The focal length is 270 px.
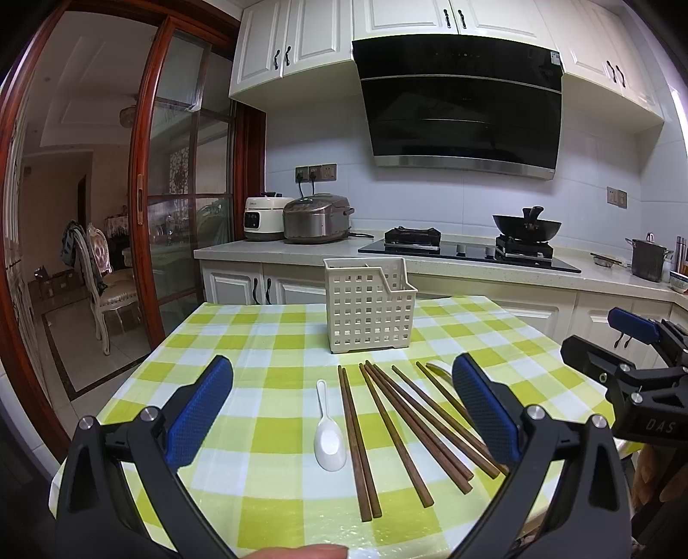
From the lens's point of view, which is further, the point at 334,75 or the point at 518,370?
the point at 334,75

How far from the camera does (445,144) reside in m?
1.009

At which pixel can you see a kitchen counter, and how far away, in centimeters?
(430,262), 73.5 centimeters

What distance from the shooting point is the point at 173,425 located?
0.201 feet

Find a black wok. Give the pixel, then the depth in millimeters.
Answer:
[526, 226], 758 millimeters

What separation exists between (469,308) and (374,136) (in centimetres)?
89.9

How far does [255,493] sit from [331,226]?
3.417ft

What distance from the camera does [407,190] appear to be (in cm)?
126.1

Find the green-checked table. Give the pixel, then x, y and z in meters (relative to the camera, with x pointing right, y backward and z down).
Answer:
[267,344], at (-0.140, -0.467, 0.113)

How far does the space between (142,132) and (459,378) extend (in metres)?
1.351

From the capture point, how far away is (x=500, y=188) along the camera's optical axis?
3.555 feet

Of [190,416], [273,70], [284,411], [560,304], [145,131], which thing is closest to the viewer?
[190,416]

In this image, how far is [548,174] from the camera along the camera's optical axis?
34.96 inches

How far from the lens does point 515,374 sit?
343 millimetres

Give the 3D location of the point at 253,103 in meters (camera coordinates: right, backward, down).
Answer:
(-0.526, -1.233, -1.055)

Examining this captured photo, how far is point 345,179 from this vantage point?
4.478ft

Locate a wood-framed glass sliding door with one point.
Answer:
[146, 215]

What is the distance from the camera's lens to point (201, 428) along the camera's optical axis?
7.4cm

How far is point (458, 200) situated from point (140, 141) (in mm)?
1522

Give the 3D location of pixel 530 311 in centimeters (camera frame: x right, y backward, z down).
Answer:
(57.8, -66.7, 8.6)

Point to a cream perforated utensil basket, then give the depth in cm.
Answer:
[370,310], 42.5 cm

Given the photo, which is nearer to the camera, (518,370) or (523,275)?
(518,370)
